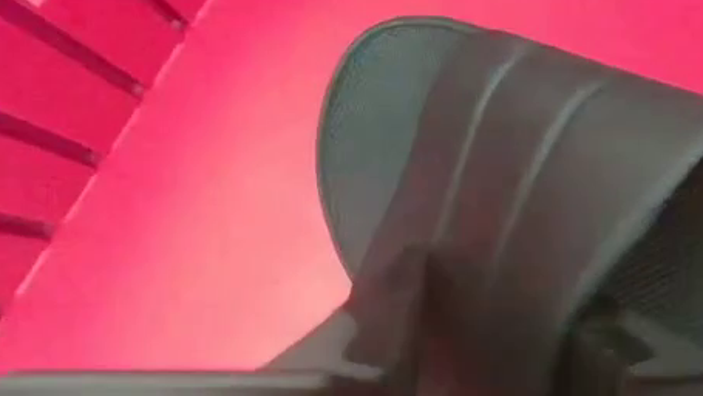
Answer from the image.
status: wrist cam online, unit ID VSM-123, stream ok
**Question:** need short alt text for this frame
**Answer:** A dark slide sandal with ridged strap seen close up at the gripper, against a bright pink surface.

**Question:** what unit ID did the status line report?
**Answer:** The unit ID is VSM-123.

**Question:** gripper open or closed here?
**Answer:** Open, with its fingers apart

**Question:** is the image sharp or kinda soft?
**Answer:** It's soft and a bit blurry, with little fine detail.

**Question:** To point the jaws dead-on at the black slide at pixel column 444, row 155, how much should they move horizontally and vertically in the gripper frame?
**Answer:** 7 millimeters to the left and 23 millimeters up, roughly.

